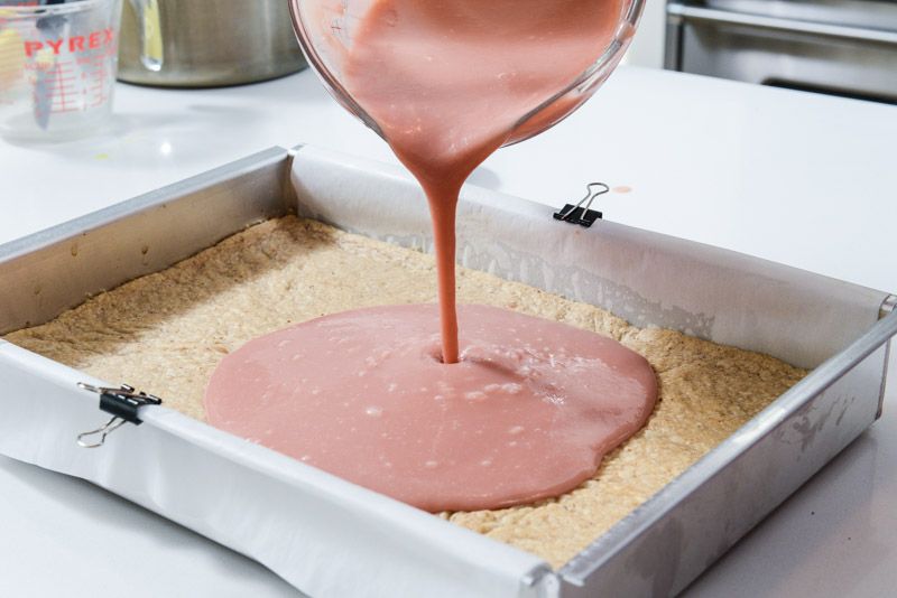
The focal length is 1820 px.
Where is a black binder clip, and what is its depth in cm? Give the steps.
Pixel: (118, 410)
Endpoints: (77, 439), (144, 392)
Span in the image = √((144 − 77)² + (439 − 392)²) = 82 px
Physical span ≈ 2.9 cm
Distance from the camera = focal length × physical span / span in the image = 1820 × 2.9 / 82 = 64.4 cm
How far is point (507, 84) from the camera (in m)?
0.699
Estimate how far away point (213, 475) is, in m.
0.633
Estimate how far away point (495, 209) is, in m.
0.857
